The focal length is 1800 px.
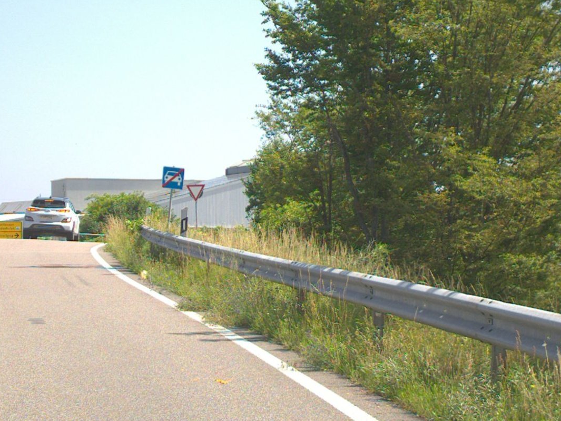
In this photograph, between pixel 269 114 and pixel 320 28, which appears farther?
pixel 269 114

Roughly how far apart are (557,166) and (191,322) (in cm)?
1336

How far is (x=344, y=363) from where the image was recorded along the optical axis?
51.4 feet

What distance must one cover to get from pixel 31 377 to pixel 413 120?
21.3 m

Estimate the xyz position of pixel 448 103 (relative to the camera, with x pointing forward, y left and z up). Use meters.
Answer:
(38.34, -3.53, 2.24)

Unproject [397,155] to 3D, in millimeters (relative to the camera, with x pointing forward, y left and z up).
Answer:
(35255, -2269, 1069)

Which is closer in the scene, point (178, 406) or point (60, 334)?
point (178, 406)

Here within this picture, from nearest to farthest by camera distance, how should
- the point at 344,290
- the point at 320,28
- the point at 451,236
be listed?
the point at 344,290 < the point at 451,236 < the point at 320,28

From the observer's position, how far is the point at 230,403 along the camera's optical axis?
1330cm

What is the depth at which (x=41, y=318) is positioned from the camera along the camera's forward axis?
2189cm

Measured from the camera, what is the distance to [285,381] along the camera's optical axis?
14817 mm

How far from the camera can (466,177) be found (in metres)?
32.4

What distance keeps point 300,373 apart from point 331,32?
2229 cm

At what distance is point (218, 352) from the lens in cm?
1760

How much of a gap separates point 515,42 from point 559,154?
7.94 ft

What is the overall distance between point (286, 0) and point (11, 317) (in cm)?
1720

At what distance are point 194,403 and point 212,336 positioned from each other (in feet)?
19.5

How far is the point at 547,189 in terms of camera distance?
3078 centimetres

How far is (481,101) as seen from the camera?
109ft

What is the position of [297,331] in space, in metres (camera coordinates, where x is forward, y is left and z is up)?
(18.62, -0.18, -1.24)

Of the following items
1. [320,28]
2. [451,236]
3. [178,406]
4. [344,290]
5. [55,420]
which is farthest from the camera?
[320,28]

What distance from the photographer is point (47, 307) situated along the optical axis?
2402cm
